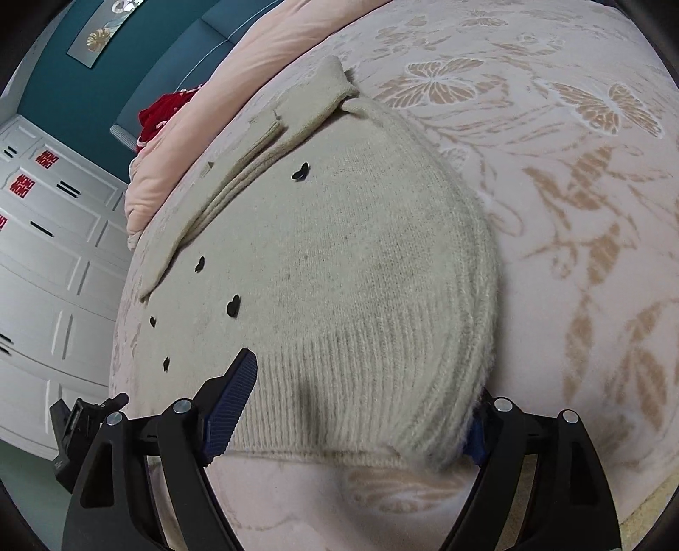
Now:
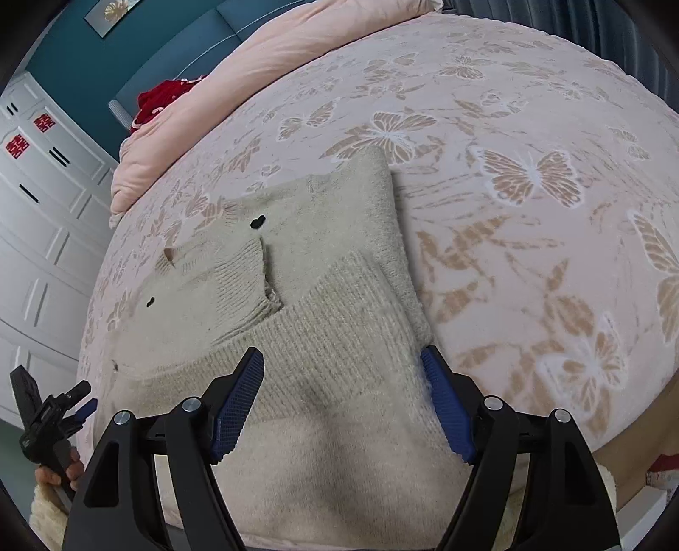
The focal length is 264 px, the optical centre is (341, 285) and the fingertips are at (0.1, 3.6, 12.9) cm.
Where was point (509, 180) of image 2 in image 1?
[593, 110]
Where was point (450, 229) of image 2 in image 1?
[561, 163]
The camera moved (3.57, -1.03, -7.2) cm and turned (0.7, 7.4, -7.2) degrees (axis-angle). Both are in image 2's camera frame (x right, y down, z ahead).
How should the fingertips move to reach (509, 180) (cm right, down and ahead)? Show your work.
Same point in image 1: (593, 110)
Lens distortion: too large to triangulate
Depth by eye ~ 18.2 cm
Right of the camera ~ 14.7 cm
Down from the camera ~ -9.1 cm
From the fingertips = (right, down, depth) - fingertips = (14.7, -9.1, 18.2) - (0.1, 3.6, 12.9) = (14.6, -12.7, 5.3) cm
If I closed now, would that point be between the fingertips? no
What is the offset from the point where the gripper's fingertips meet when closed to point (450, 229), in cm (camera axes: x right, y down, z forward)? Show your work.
Same point in image 1: (561, 163)
Lens distortion: too large to triangulate
Depth by eye ~ 18.6 cm
Right of the camera ~ 8.3 cm
Down from the camera ~ -4.2 cm
From the fingertips = (right, down, depth) - fingertips = (8.3, -4.2, 18.6) - (0.1, 3.6, 12.9) = (8.2, -7.8, 5.7) cm
If I closed now, would that point be between the fingertips? no
